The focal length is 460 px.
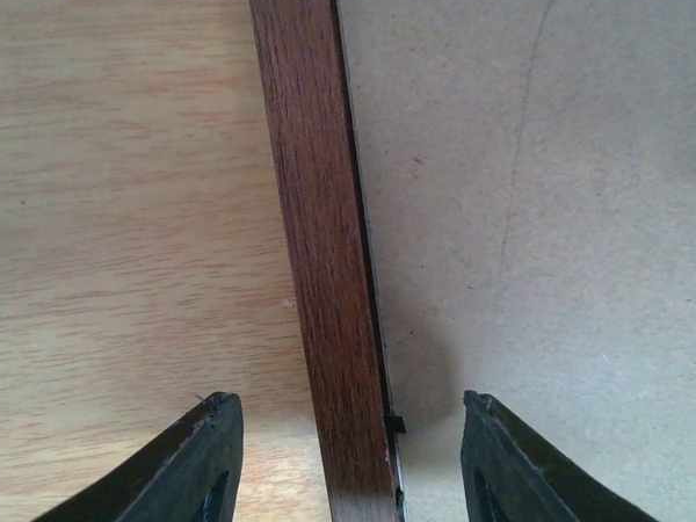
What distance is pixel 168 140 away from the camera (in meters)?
0.10

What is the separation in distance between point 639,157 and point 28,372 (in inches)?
6.13

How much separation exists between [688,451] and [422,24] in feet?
0.39

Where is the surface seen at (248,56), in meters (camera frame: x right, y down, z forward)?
(-0.022, -0.046, 0.101)

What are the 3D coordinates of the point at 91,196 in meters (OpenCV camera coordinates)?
(-0.061, -0.015, 0.108)

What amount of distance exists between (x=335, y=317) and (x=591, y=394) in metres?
0.07

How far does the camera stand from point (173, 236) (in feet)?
0.36

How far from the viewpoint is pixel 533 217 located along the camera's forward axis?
10.1 cm

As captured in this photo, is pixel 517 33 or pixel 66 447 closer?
pixel 517 33

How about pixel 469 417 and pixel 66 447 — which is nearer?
pixel 469 417

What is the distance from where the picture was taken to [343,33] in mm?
96

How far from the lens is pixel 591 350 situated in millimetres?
106

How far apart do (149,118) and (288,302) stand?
0.175ft

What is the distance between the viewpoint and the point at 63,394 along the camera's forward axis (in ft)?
0.38

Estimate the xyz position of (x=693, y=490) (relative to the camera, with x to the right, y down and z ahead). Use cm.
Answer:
(8.5, 5.6, 11.1)

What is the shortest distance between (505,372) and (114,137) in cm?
10.7

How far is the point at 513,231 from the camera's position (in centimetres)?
10.2

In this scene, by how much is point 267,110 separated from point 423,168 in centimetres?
3.6

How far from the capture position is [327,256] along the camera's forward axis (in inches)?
3.67

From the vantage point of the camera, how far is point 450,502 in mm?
114
